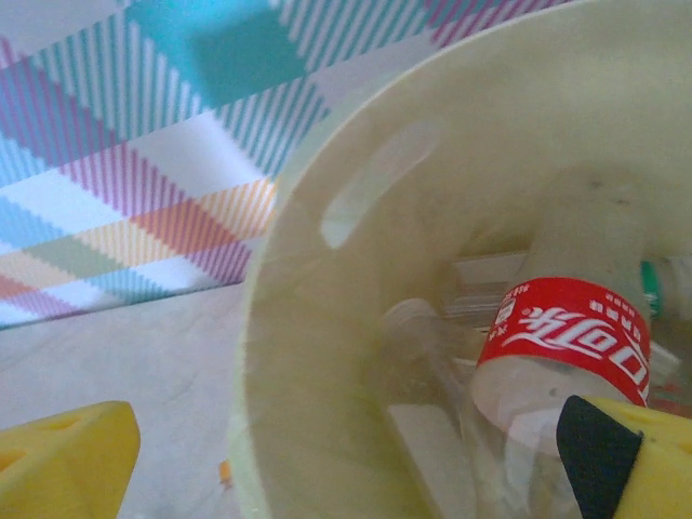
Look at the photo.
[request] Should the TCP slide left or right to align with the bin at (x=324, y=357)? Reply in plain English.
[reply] Left, as far as I can tell.
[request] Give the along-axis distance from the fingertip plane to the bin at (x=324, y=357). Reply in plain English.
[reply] Still 10.3 cm.
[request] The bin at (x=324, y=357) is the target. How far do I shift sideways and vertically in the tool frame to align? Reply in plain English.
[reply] You'd move 1.0 cm to the left and 6.5 cm down.
